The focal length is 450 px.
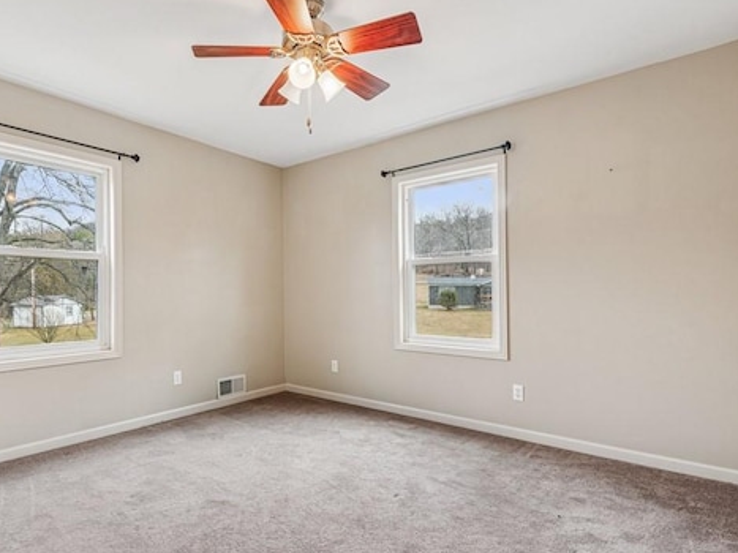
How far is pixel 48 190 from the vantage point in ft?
10.0

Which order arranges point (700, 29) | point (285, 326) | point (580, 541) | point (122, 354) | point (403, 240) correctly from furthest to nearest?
point (285, 326) > point (403, 240) > point (122, 354) > point (700, 29) > point (580, 541)

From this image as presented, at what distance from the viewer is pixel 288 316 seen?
490 cm

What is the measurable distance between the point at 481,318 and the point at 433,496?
1640 millimetres

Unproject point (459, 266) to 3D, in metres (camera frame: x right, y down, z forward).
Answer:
(0.72, -0.08, 3.91)

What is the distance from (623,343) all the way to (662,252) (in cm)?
61

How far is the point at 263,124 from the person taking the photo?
3.72 meters

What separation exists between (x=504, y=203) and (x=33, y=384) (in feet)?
11.9

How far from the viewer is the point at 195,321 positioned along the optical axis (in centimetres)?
398

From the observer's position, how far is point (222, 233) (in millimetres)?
4270

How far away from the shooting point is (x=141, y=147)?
360 centimetres

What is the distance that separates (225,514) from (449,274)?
2570 mm

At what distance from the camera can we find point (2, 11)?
83.9 inches

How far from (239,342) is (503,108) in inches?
123

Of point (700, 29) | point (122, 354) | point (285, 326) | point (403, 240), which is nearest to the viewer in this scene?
point (700, 29)

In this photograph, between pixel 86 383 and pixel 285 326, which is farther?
pixel 285 326

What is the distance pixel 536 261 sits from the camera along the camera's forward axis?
3.46 m

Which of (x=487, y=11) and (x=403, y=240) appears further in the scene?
(x=403, y=240)

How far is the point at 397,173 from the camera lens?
415 centimetres

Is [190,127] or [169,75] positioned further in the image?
[190,127]

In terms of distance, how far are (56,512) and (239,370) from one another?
2351 millimetres

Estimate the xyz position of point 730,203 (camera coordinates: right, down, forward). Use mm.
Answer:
(2015, -405, 2851)

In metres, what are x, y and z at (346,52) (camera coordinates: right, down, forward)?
(-0.12, -1.05, 2.19)
